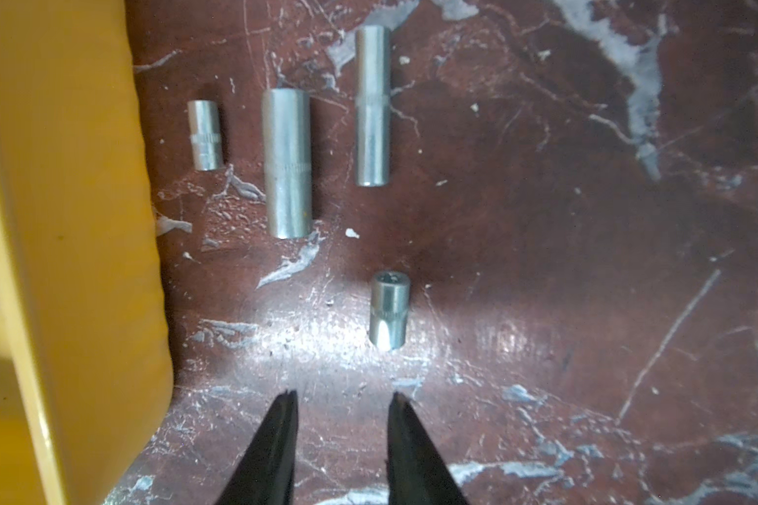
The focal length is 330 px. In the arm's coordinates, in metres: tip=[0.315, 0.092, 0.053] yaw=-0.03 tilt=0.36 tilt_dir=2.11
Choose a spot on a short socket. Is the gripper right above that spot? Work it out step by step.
Short socket: pixel (390, 283)
Going straight down, the gripper lands at: (361, 334)
Gap right in the picture ~ 0.012 m
Gap up in the picture ~ 0.026 m
Picture right, in the arm's axes = (cos(yaw), sin(yaw)) = (cos(-0.03), sin(-0.03)) = (1.000, -0.030)
Picture up, in the arm's axes = (-sin(yaw), cos(yaw)) = (0.030, 1.000)
Move = gap right * picture right + gap up * picture up = 0.012 * (1.000, -0.030) + 0.026 * (0.030, 1.000) = (0.013, 0.026) m
Target = tip + move = (0.315, 0.092) + (0.013, 0.026) = (0.328, 0.118) m
Length of the move = sqrt(0.013**2 + 0.026**2) = 0.029 m
Lined up (within 0.02 m)? 0.029 >= 0.02, so no
